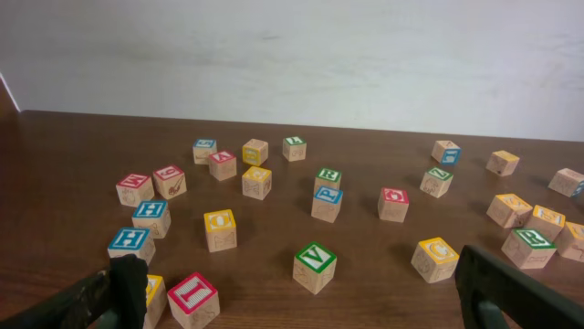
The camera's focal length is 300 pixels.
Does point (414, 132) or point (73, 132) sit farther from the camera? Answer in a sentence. Between point (414, 132) and point (73, 132), the object deeper in the scene is point (414, 132).
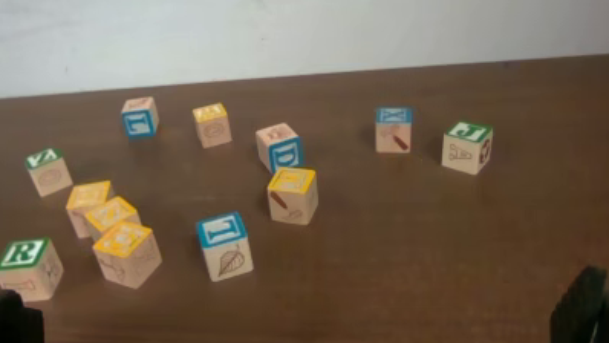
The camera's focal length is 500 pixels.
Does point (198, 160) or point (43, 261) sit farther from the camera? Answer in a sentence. Between point (198, 160) and point (43, 261), the object deeper in the scene is point (198, 160).
